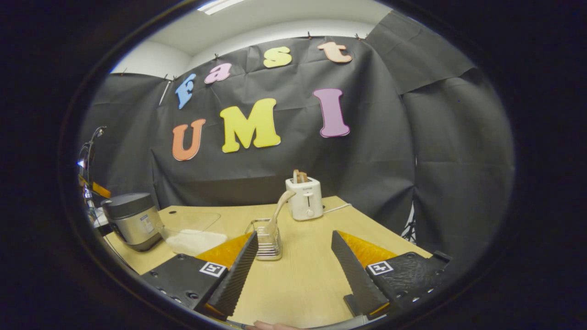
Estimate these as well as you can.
Query: What depth would a depth sensor at the camera report for the spot at (349, 149)?
Result: 0.751 m
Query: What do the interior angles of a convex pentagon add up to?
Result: They add up to 540 degrees.
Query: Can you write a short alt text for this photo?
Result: A fisheye view of a two-jawed gripper over a wooden table with small kitchen items, in front of a black backdrop with colorful letters.
Query: Pick the nearer of the spot at (214, 93) and the spot located at (280, 206).
Result: the spot located at (280, 206)
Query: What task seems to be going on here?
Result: Possibly handling toast with a gripper
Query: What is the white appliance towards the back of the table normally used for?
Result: It is a toaster, normally used for browning slices of bread.
Query: Depth estimate for the table located at (302, 275), please.
Result: 0.245 m
Query: What's the range from the camera to the spot at (395, 126)?
Result: 0.656 m
